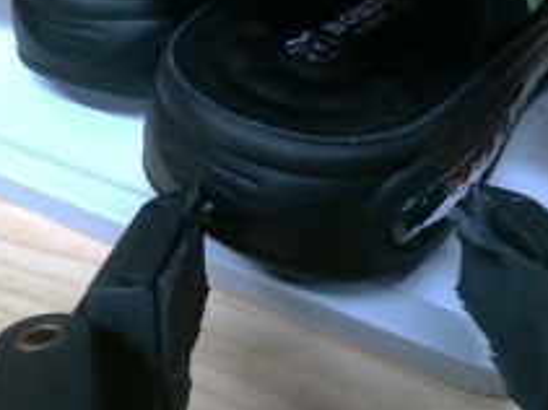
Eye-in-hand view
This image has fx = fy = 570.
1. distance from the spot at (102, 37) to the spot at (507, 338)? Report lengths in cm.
~11.4 centimetres
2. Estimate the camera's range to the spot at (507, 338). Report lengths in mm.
~80 millimetres
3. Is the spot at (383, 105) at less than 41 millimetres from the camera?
no
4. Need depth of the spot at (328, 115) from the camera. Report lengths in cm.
~10.6 centimetres
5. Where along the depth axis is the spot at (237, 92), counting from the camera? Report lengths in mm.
~96 millimetres
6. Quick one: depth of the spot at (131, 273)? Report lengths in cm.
~6.9 centimetres
